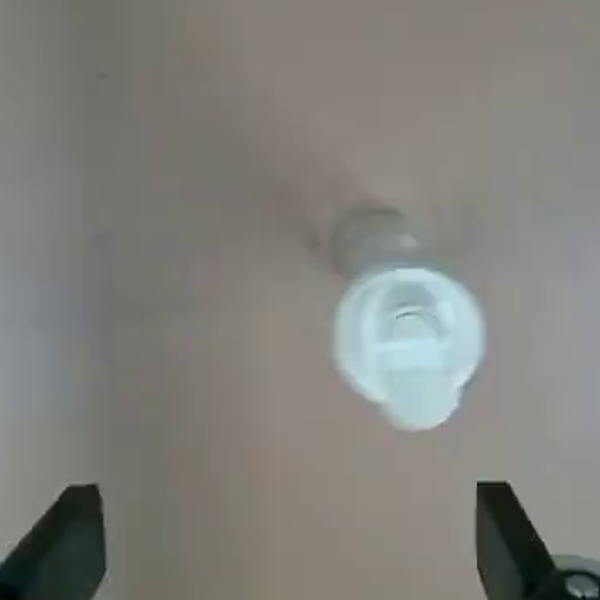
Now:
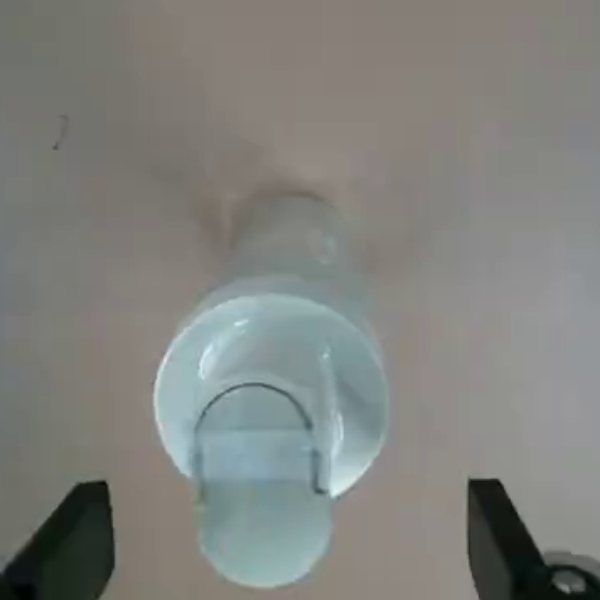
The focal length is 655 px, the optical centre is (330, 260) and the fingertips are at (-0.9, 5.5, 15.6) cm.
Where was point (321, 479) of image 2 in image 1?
[453, 372]
